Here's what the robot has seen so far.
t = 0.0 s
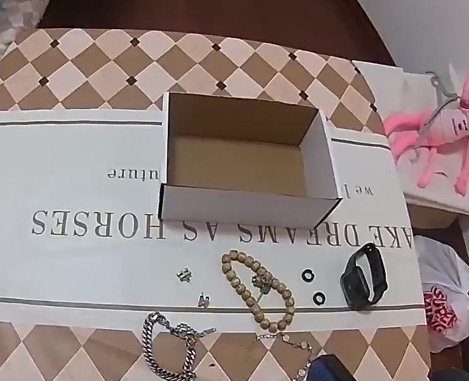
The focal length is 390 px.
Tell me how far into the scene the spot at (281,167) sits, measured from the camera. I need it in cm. It's roughly 47.4 cm from the lens.
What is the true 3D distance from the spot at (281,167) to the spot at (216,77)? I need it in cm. I get 16.2 cm.
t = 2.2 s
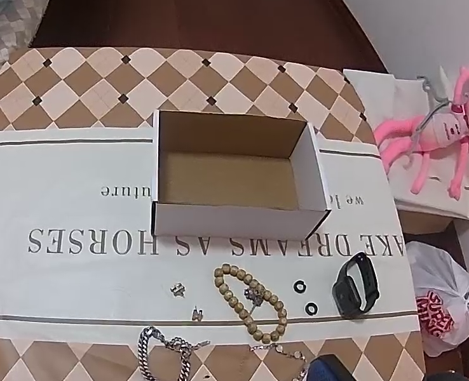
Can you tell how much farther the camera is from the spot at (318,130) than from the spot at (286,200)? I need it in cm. The spot at (318,130) sits 8.0 cm further back.
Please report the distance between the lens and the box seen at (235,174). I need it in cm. Its depth is about 47.5 cm.
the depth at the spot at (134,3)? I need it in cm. Maybe 140.2 cm.
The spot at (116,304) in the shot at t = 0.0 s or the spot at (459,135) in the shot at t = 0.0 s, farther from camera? The spot at (459,135) in the shot at t = 0.0 s is the more distant one.
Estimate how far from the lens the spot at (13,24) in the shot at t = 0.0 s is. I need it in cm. Close to 54.0 cm.
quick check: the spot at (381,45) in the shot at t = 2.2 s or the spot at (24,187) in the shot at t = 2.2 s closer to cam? The spot at (24,187) in the shot at t = 2.2 s, I think.
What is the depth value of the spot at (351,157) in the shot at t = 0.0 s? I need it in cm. Its depth is about 51.4 cm.
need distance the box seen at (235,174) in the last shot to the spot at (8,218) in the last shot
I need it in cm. Roughly 27.3 cm.
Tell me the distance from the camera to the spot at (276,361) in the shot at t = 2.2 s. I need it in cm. Its depth is about 36.8 cm.
